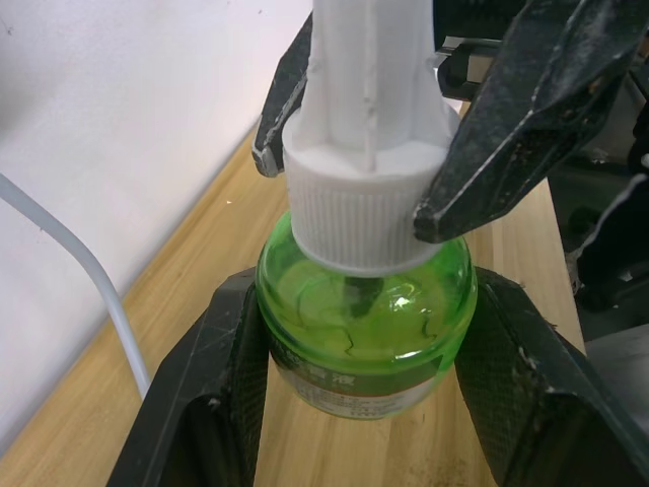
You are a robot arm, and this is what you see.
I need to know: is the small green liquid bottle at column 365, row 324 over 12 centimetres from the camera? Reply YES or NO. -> NO.
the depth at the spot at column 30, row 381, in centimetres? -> 20.8 centimetres, roughly.
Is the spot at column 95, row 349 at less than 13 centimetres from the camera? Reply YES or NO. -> NO.
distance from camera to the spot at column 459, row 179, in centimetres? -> Approximately 5.3 centimetres.
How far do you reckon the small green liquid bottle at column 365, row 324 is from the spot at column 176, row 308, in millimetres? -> I get 236 millimetres.
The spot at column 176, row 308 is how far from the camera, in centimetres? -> The camera is 27.3 centimetres from the spot at column 176, row 308.
